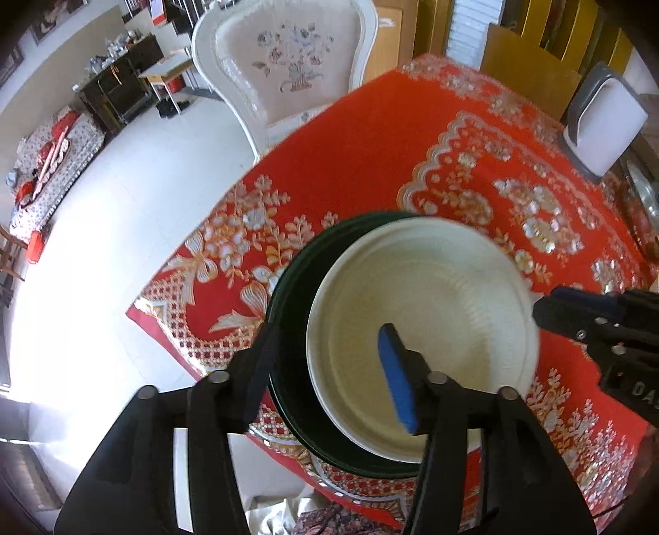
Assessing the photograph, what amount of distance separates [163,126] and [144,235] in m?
1.215

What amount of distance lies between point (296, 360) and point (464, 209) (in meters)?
0.241

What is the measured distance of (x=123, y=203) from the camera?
4.294ft

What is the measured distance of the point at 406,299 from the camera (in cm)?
14.9

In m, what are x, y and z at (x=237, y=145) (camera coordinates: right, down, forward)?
(-0.561, -0.780, 1.388)

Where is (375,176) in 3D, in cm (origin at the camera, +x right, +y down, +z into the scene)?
(5.5, -10.6, 27.4)

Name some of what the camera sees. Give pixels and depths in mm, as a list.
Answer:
- dark green plate [288, 329]: 136 mm
- cream plate [459, 326]: 144 mm
- white carved chair [288, 69]: 502 mm
- pale tiled floor [111, 230]: 1231 mm

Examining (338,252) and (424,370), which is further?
(338,252)

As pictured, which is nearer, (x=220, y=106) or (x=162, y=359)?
(x=162, y=359)

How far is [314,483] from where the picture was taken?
6.70 inches

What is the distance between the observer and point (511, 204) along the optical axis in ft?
0.825

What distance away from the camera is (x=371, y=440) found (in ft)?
0.349

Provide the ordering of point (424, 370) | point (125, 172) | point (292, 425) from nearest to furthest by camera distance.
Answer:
1. point (424, 370)
2. point (292, 425)
3. point (125, 172)

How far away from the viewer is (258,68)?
0.466 metres

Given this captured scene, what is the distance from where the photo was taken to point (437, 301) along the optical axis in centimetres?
14.8

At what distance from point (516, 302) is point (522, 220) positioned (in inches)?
7.51

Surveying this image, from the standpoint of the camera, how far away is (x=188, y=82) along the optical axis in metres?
1.789

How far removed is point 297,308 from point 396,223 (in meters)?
0.075
